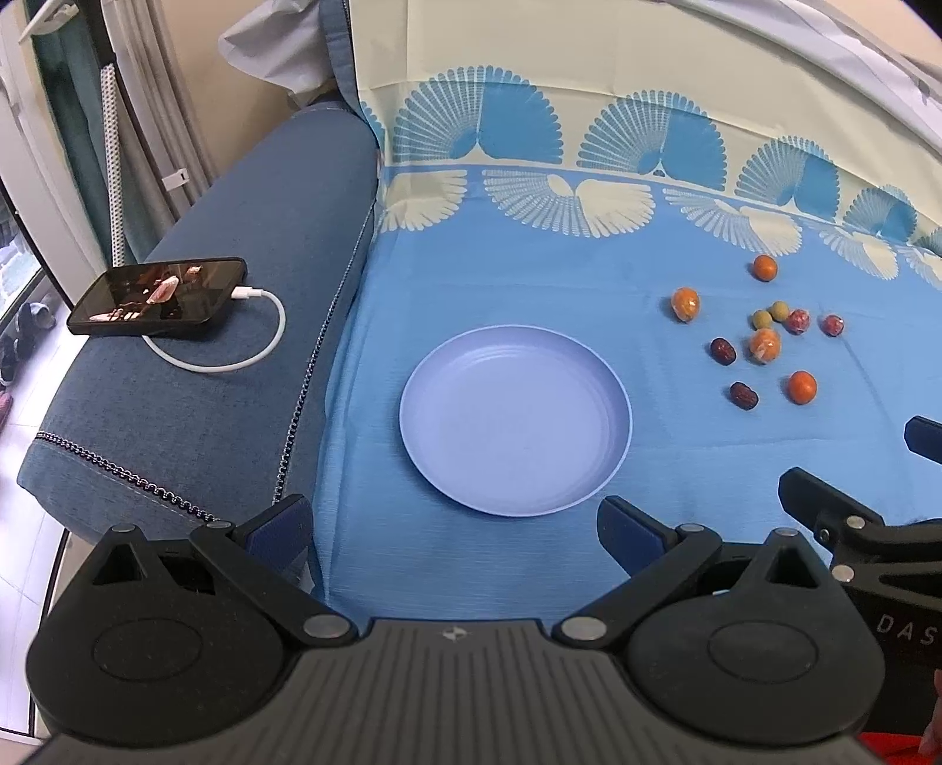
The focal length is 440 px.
[request] Could a parallel gripper set to 50 cm close around the empty pale blue plate? True or false?
[reply] True
[request] Need depth of the empty pale blue plate from the camera.
[reply] About 39.2 cm
[request] What depth does the camera see the phone at?
[reply] About 27.1 cm
[request] What's the range from the camera to the orange?
[reply] About 36.9 cm
[request] How far does the orange near x=801, y=387 sit from the phone near x=158, y=296?
[reply] About 61.4 cm
